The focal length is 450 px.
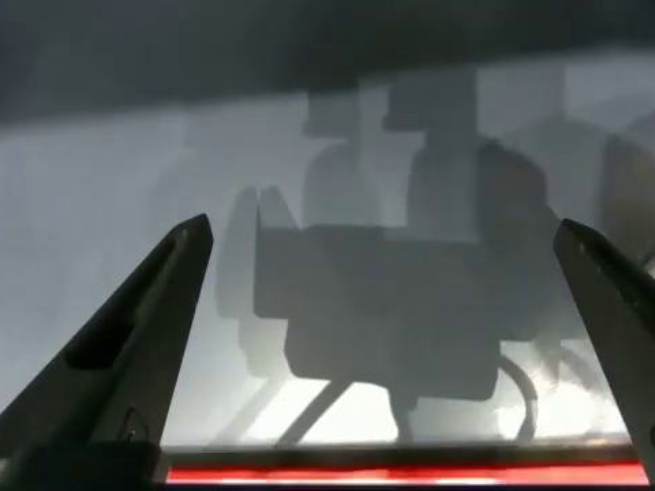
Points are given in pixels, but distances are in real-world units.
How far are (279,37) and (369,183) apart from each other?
69 mm

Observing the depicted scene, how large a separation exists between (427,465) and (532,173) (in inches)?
4.35

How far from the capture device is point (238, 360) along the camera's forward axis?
0.554 ft

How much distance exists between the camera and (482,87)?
16.3 cm

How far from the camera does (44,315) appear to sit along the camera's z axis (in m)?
0.185

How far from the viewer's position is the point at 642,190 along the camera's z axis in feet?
0.497

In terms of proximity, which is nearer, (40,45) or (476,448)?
(476,448)

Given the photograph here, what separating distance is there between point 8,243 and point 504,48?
210 mm

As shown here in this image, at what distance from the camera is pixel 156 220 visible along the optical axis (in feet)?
0.593

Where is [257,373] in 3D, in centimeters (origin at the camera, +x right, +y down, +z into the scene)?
(-2.5, 4.7, 16.7)

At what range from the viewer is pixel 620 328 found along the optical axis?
0.307ft

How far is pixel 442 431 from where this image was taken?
0.155 metres

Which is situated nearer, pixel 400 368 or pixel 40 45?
pixel 400 368

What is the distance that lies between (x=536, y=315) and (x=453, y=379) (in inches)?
1.45

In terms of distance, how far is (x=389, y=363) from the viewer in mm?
160

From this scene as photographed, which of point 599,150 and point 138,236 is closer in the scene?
point 599,150

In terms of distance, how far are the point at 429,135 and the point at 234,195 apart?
77 mm

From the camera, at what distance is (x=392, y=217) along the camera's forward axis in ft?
0.542

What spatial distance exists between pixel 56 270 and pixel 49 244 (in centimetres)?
1.1

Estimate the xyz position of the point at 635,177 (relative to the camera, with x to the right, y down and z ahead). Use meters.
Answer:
(0.109, -0.024, 0.152)

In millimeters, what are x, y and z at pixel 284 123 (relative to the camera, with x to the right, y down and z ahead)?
(-16, -47, 175)
